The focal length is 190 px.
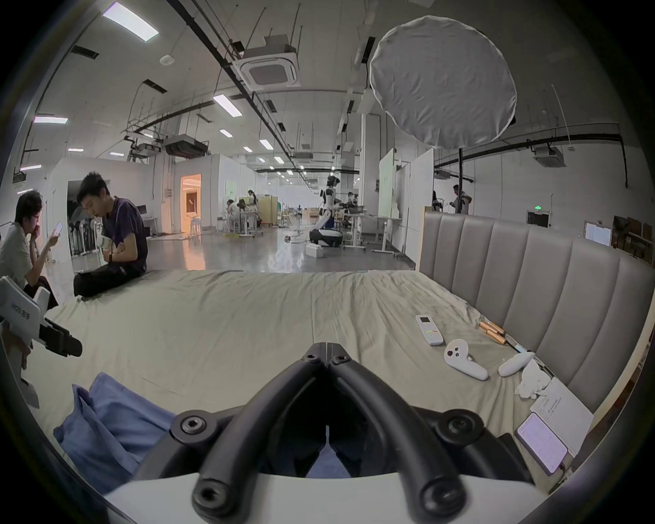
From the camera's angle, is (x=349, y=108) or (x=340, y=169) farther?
(x=340, y=169)

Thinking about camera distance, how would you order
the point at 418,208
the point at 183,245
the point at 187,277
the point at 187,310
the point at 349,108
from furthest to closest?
1. the point at 349,108
2. the point at 183,245
3. the point at 418,208
4. the point at 187,277
5. the point at 187,310

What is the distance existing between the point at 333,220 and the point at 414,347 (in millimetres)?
4031

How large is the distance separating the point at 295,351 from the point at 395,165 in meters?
4.20

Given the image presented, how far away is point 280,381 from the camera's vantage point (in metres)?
0.07

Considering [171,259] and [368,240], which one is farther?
[368,240]

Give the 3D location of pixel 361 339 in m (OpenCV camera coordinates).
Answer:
(0.088, 0.205, 0.483)

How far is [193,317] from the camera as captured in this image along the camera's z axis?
51.6cm

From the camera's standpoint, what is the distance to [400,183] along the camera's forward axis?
11.760ft

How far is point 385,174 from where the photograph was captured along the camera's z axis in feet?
12.78

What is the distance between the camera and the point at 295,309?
62.5 cm

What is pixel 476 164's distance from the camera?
5887mm

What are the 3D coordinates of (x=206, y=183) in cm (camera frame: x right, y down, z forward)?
(-440.3, -287.0, 576.5)

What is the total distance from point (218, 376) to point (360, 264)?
2.77 m

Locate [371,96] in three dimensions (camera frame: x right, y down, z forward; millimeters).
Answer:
(925, -3516, 3055)

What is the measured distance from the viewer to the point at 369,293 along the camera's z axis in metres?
0.77

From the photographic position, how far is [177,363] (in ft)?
1.05

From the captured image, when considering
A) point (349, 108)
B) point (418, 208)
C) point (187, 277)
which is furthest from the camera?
point (349, 108)

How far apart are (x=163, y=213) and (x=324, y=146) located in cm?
672.1

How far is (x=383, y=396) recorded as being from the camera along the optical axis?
0.06m

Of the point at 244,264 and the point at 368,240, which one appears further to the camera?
the point at 368,240

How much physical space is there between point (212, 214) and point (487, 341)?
7517 millimetres

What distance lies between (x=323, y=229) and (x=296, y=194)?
3362mm
